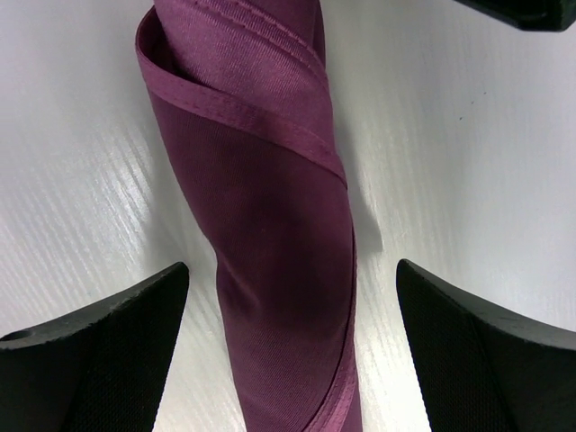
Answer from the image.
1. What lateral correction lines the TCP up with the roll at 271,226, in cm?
Something like 0.5 centimetres to the left.
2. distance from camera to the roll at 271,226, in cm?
About 11.4 centimetres from the camera.
